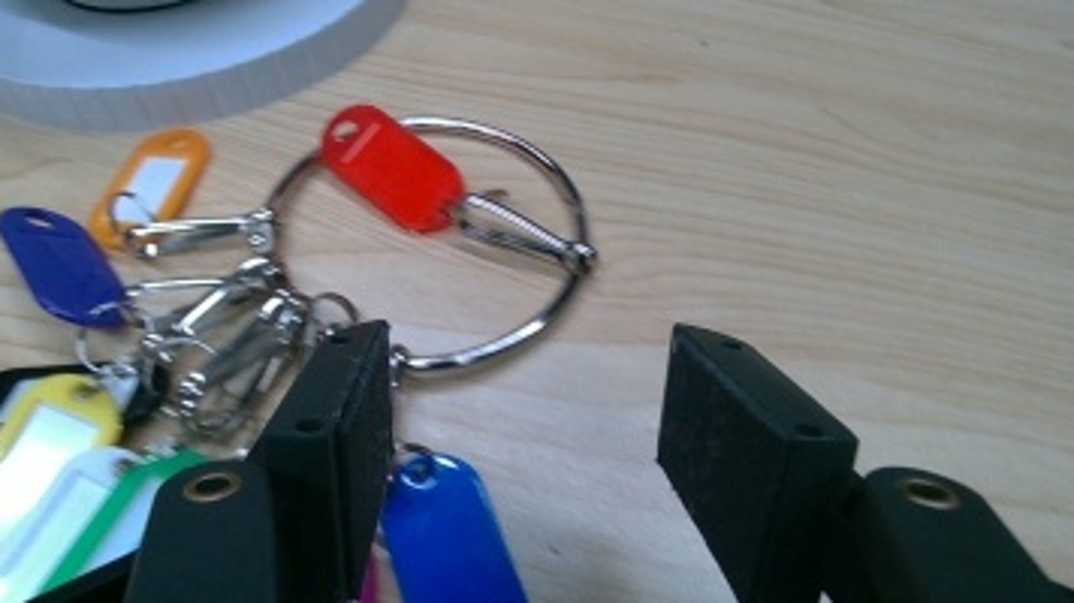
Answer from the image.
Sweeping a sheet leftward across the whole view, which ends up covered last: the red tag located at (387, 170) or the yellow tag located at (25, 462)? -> the yellow tag
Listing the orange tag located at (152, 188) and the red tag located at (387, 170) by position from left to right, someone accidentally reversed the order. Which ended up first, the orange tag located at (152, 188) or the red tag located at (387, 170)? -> the red tag
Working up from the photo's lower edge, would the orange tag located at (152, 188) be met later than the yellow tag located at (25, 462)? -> yes
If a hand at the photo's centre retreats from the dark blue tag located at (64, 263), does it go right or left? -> right
